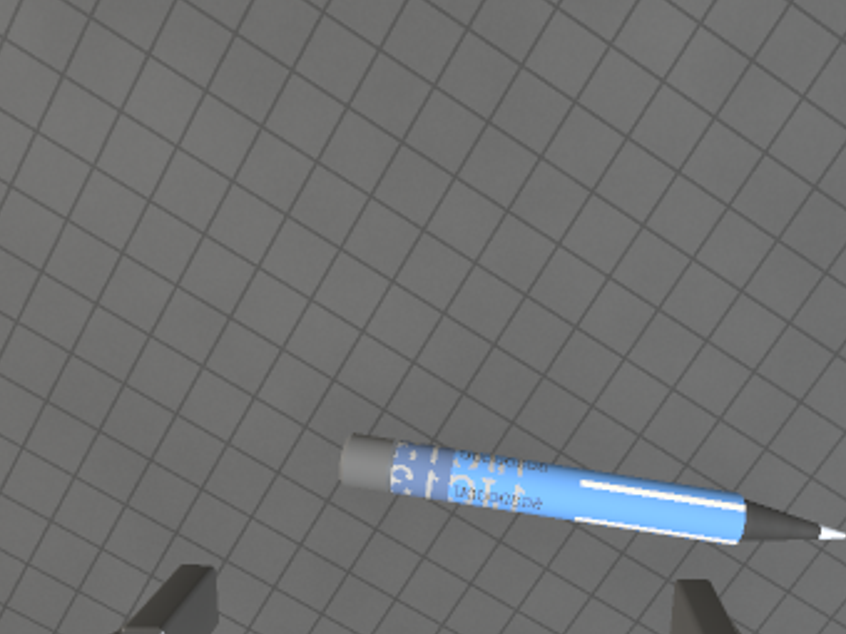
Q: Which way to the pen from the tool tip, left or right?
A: right
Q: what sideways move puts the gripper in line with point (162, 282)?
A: 54 millimetres to the left
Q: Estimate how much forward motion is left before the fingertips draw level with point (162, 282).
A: 11 millimetres
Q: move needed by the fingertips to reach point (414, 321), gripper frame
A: 6 millimetres to the left / 54 millimetres up / 11 millimetres forward
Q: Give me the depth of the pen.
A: 140 millimetres
